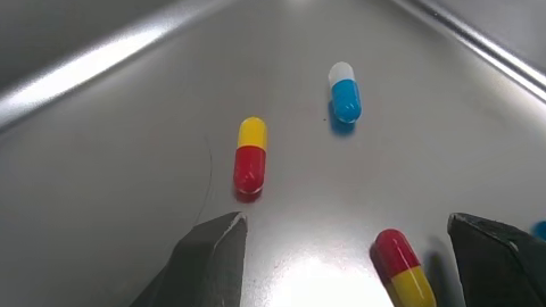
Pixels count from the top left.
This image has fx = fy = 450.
If this photo were printed on clear film and viewed from the front, would the small capsule seen at 346,93 be on the left or right of the red-ended capsule seen at 249,163?
right

Would a rightward swipe starting at the small capsule seen at 346,93, as seen by the camera, head toward the red-ended capsule seen at 249,163?
no

